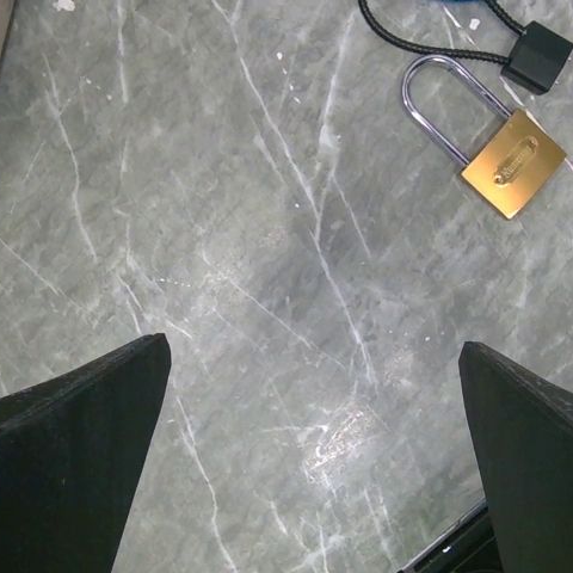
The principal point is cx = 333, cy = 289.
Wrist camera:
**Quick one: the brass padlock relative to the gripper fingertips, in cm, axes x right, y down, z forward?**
(12.1, -9.6, 18.1)

